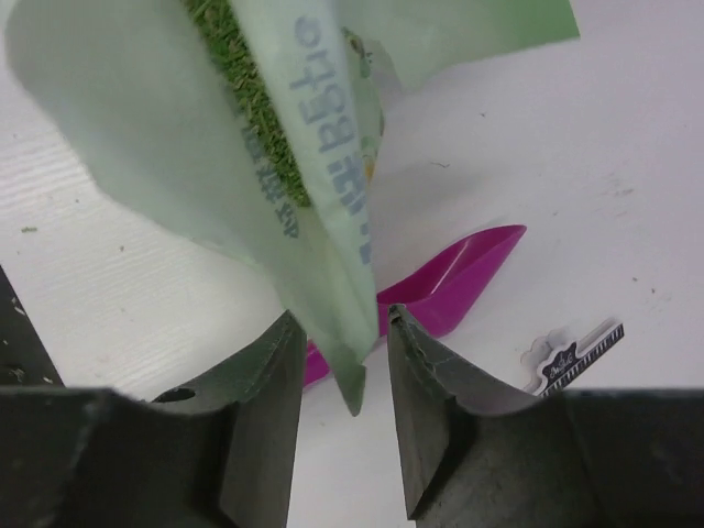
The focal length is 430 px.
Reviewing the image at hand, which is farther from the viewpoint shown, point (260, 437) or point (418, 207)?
point (418, 207)

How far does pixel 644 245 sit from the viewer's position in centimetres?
38.6

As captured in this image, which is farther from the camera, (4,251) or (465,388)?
(4,251)

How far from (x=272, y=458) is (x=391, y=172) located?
0.273 meters

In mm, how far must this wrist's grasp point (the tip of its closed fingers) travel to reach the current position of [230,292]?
174

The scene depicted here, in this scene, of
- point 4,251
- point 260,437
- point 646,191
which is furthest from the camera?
point 646,191

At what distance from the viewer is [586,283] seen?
1.218 feet

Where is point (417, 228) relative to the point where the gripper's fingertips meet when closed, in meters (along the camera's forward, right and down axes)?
(0.185, 0.053, -0.046)

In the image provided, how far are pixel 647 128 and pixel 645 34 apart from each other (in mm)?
86

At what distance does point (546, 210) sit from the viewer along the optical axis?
36.2cm

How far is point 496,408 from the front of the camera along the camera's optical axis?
0.065 m

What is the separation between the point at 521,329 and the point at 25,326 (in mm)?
363

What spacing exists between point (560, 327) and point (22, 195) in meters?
0.412

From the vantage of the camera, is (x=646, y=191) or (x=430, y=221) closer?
(x=430, y=221)

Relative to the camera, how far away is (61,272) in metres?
0.277

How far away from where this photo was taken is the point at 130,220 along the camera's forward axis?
28.7 centimetres

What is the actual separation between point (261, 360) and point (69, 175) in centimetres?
26.0

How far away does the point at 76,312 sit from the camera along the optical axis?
0.916ft

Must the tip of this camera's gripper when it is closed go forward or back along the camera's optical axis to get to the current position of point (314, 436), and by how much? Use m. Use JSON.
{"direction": "forward", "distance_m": 0.164}

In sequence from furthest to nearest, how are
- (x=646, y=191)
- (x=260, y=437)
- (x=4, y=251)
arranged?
(x=646, y=191), (x=4, y=251), (x=260, y=437)

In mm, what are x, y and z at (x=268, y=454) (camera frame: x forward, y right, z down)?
(82, -16, 37)

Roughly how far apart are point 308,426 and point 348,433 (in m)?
0.031

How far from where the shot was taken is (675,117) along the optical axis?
396mm

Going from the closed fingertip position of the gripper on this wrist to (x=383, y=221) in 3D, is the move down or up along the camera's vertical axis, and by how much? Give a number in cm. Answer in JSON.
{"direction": "up", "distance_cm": 5.0}

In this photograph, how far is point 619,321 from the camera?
1.245ft

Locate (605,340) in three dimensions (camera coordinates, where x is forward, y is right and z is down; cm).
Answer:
(36.4, 21.7, 6.4)

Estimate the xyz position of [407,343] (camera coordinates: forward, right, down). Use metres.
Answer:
(0.107, 0.014, 0.019)
